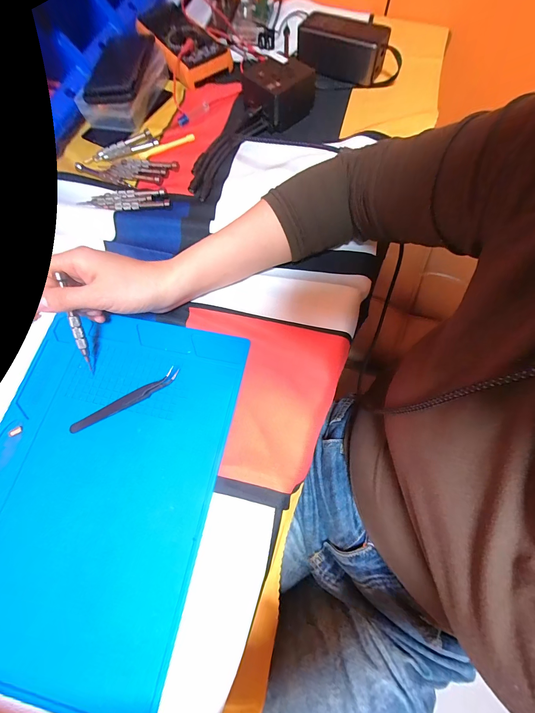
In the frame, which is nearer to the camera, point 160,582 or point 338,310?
point 160,582

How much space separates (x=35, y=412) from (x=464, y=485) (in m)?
0.376

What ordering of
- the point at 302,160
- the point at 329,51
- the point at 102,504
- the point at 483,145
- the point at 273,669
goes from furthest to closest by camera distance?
the point at 329,51 → the point at 302,160 → the point at 273,669 → the point at 102,504 → the point at 483,145

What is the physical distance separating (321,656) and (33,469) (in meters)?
0.359

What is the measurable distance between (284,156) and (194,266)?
23.5 centimetres

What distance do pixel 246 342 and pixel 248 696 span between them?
0.345 metres

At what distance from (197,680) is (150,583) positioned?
89 mm

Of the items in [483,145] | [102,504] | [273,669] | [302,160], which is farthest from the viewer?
[302,160]

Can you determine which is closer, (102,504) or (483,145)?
(483,145)

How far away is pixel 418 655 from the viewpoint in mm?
314

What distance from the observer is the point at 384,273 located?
2.058 feet

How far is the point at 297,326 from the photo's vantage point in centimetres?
30.6

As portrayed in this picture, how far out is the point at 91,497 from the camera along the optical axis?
0.854 feet

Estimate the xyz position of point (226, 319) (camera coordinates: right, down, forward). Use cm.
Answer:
(-4.4, -4.0, 31.0)

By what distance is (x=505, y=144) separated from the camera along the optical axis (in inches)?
6.58

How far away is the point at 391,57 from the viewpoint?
426 millimetres

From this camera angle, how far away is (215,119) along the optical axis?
0.418 metres

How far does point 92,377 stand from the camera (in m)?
0.301

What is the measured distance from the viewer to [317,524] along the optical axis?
0.363 m

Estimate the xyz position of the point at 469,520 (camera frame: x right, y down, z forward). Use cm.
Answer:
(12.3, 10.0, 17.4)

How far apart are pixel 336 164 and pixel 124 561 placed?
42.4 cm

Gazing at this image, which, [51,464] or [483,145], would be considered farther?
[51,464]

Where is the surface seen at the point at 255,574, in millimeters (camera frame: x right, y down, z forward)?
(-13, 237, 310)
